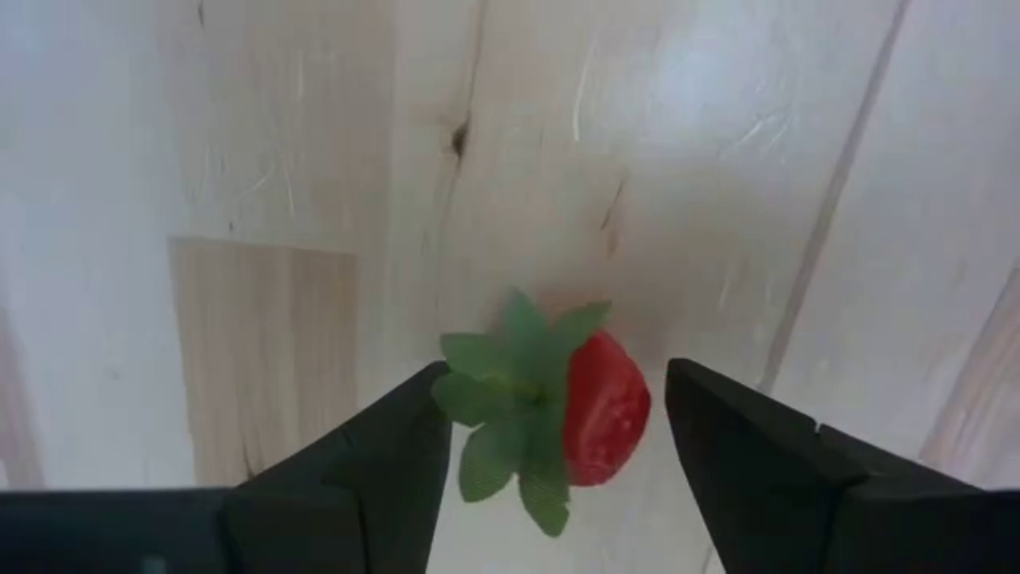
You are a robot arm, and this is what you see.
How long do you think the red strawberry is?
27 mm.

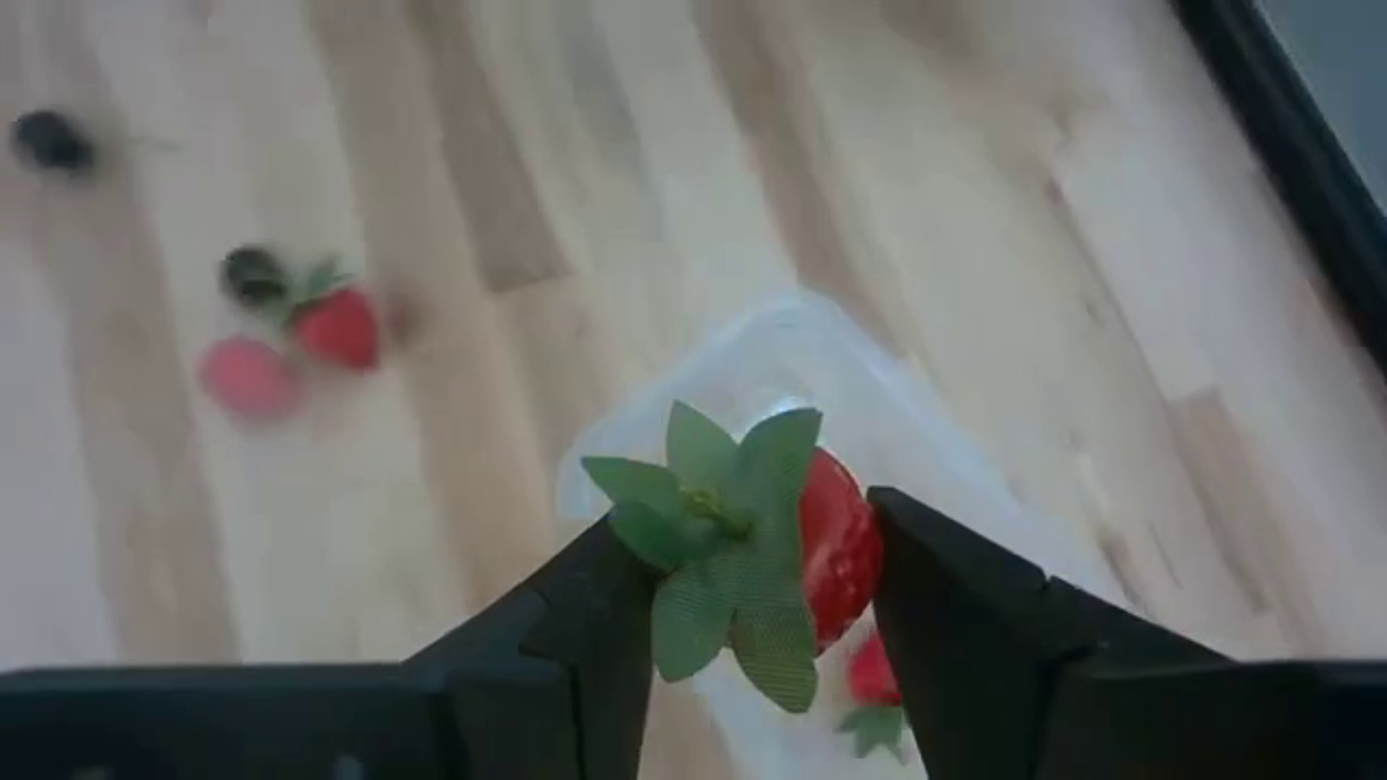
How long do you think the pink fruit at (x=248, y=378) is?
45 mm.

